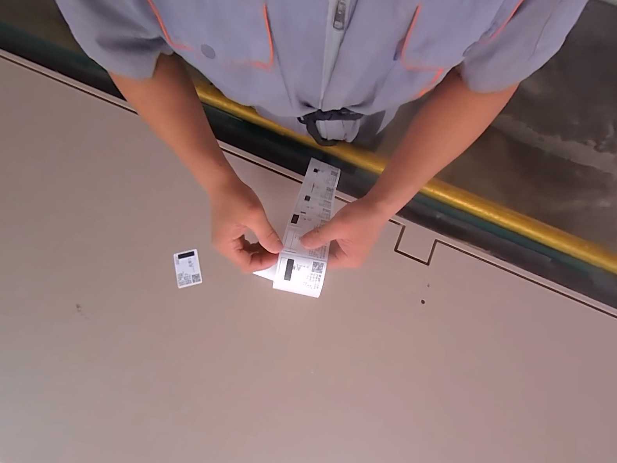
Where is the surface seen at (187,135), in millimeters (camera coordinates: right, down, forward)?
(-153, -121, 358)

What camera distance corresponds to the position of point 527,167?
1.59 metres

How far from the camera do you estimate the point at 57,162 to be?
1349 mm

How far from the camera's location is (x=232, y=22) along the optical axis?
0.818 feet

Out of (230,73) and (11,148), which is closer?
(230,73)

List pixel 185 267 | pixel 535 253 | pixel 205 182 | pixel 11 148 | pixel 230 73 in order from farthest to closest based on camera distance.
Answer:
1. pixel 11 148
2. pixel 535 253
3. pixel 185 267
4. pixel 205 182
5. pixel 230 73

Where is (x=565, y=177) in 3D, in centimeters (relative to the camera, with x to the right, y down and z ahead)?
(140.6, -29.5, 155.3)

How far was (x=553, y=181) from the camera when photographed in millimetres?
1552

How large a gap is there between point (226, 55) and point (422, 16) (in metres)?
0.18

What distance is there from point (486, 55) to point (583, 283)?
48.1cm

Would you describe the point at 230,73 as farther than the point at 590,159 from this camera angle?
No

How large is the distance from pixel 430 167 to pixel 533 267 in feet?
1.14

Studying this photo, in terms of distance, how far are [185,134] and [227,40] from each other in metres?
0.14

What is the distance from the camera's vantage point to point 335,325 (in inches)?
32.06

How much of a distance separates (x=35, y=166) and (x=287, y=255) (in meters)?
1.48

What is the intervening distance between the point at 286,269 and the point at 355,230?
0.325ft

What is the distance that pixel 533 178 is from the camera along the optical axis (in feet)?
5.17

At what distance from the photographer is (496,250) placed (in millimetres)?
536

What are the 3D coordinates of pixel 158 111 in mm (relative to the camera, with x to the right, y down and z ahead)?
(-185, -148, 348)

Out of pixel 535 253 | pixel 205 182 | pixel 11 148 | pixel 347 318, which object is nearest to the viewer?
pixel 205 182

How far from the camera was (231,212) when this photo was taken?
33.1 cm

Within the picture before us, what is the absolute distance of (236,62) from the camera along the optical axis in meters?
0.28

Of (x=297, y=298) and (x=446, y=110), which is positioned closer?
(x=446, y=110)
